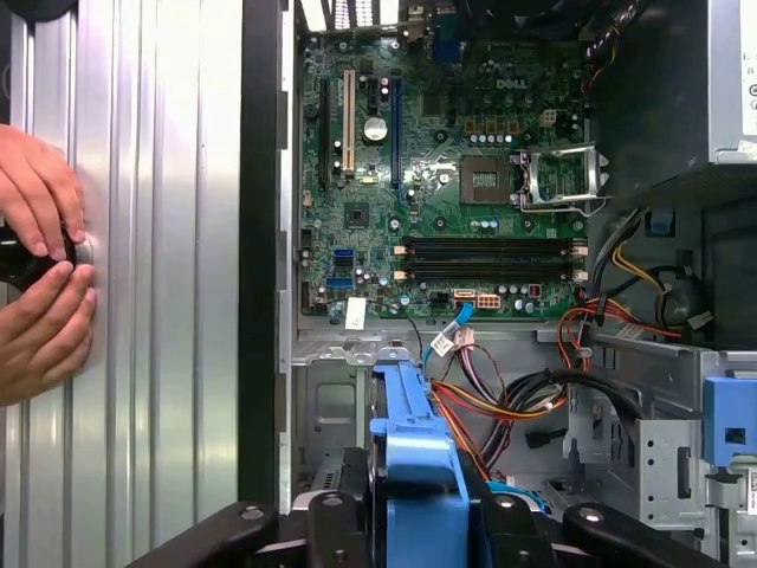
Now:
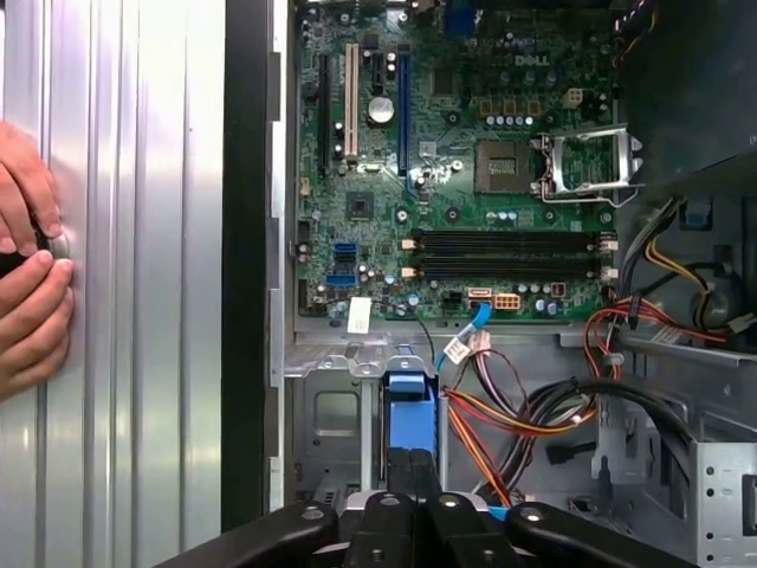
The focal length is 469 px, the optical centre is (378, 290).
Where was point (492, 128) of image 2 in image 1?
[476, 145]
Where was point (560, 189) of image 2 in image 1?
[536, 200]
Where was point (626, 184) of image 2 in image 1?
[594, 196]
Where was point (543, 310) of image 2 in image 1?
[521, 309]
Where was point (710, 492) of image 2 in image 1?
[650, 462]
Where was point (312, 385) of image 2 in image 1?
[314, 377]
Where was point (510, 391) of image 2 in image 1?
[491, 381]
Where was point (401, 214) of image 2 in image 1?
[394, 223]
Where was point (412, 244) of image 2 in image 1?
[403, 250]
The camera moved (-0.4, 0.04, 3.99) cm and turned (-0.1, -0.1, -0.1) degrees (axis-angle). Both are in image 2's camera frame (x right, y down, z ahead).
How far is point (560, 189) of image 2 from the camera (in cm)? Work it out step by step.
In image 1: (536, 200)
Lens distortion: small
With the camera's turn undone = (536, 200) rotated by (0.1, 0.1, 0.1) degrees = (537, 199)
Shift in x = 537 - 560 = -23 px
Pixels from centre = 537 - 378 = 159 px
Depth = (focal length * move right - pixels from centre * move ahead) / shift = (469 * (-0.4) - 159 * 3.99) / (-23) = (-187.6 - 634.41) / (-23) = -822.01 / (-23) = 35.7 cm
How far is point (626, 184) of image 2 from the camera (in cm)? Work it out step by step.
In image 1: (594, 196)
Lens distortion: small
With the camera's turn undone = (594, 196) rotated by (0.1, 0.1, 0.1) degrees = (595, 195)
Shift in x = 595 - 626 = -31 px
Pixels from centre = 595 - 378 = 217 px
Depth = (focal length * move right - pixels from centre * move ahead) / shift = (469 * (-0.4) - 217 * 3.99) / (-31) = (-187.6 - 865.83) / (-31) = -1053.43 / (-31) = 34.0 cm
